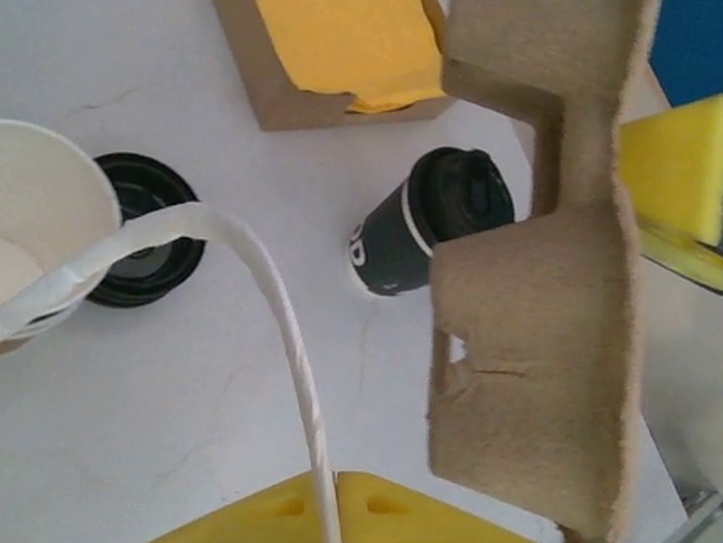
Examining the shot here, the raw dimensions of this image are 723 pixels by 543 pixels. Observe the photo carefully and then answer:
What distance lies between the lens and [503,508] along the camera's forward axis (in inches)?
20.67

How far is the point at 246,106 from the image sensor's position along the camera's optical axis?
523mm

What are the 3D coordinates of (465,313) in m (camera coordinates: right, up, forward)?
(0.026, -0.011, 0.169)

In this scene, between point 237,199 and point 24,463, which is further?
point 237,199

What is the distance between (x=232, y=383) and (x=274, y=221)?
0.432 feet

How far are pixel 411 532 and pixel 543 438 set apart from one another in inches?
3.65

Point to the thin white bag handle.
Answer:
(279,316)

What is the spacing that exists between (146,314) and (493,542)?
37.6cm

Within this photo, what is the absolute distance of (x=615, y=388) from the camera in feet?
0.486

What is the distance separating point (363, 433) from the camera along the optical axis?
0.476 meters

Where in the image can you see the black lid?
(146, 253)

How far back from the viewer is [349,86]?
53.8cm

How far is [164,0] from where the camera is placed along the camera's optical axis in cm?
51.3

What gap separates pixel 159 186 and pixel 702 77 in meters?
0.522

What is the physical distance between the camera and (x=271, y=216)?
1.637 feet

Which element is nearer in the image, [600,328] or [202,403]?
[600,328]

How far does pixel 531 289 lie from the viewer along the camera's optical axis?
0.159m

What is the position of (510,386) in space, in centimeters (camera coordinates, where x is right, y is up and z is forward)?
(3.6, -2.8, 16.3)

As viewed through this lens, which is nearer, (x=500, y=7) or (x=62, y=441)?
(x=500, y=7)
